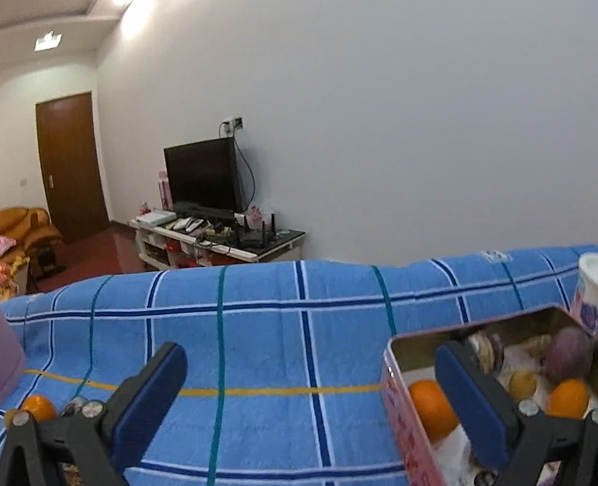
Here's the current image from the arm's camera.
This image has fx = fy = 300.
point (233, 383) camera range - 0.7 ft
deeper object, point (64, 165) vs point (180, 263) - point (64, 165)
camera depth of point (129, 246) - 9.9 ft
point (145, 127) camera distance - 7.9 ft
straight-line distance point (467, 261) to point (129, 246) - 11.3 ft
